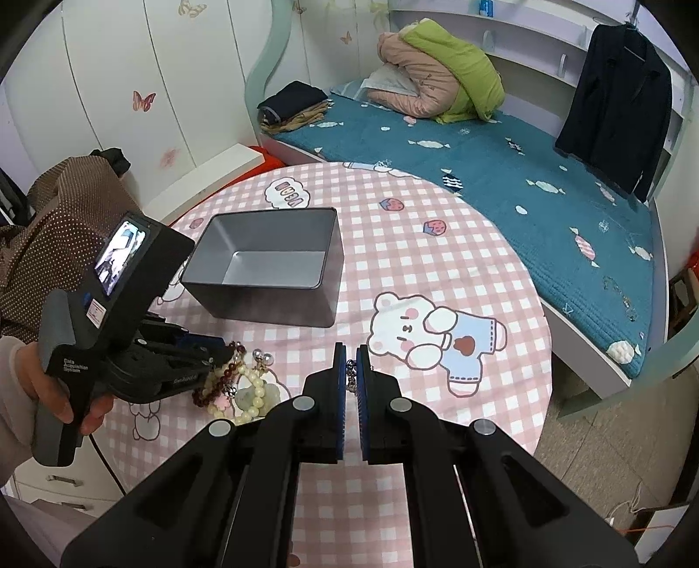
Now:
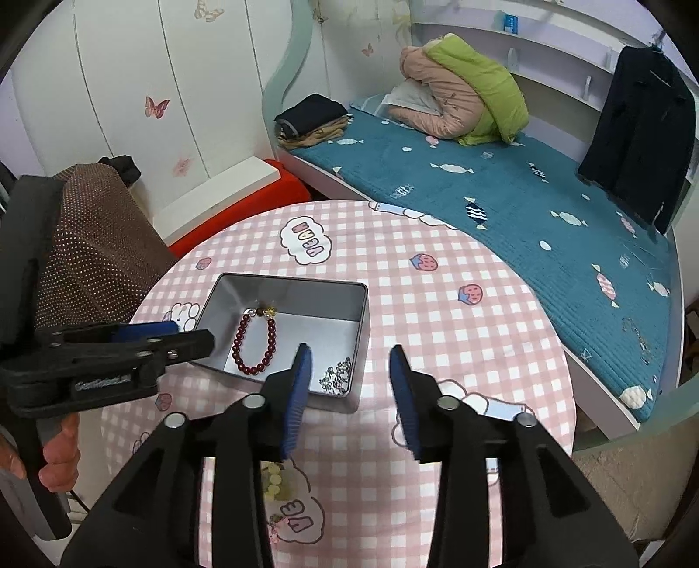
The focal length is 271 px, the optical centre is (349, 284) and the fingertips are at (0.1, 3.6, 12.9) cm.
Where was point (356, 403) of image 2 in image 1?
[332, 318]
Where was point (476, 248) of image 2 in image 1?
[440, 193]
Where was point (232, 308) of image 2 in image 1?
[222, 249]
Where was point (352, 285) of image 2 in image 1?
[324, 210]
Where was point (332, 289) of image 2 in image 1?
[306, 217]
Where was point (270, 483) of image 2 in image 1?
[254, 396]
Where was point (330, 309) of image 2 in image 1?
[306, 238]
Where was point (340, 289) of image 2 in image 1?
[313, 215]
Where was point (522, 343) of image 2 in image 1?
[487, 266]
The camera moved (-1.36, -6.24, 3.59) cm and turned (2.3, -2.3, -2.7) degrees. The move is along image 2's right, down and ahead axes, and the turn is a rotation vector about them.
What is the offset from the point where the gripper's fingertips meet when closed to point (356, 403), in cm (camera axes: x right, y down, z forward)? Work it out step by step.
Match in image 1: (332, 318)
Lens distortion: too large to triangulate
Estimated depth ≈ 20.1 cm
Right of the camera ≈ 0.6 cm
Down from the camera ≈ 9.5 cm
Offset = (right, down, depth) − fingertips = (0.6, 9.5, 20.1) − (0.1, 3.6, 12.9) = (0.5, 5.9, 7.2) cm
If I closed now, would that point be between the fingertips? no
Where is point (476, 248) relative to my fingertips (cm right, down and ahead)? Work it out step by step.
Match in image 1: (440, 193)
Lens distortion: too large to triangulate
Estimated depth ≈ 31.1 cm
Right of the camera ≈ 16.1 cm
Down from the camera ≈ -4.5 cm
Offset = (right, down, depth) − fingertips = (16.1, -4.5, 31.1) − (0.1, 3.6, 12.9) = (16.0, -8.1, 18.2) cm
If I closed now, would that point be between the fingertips? no
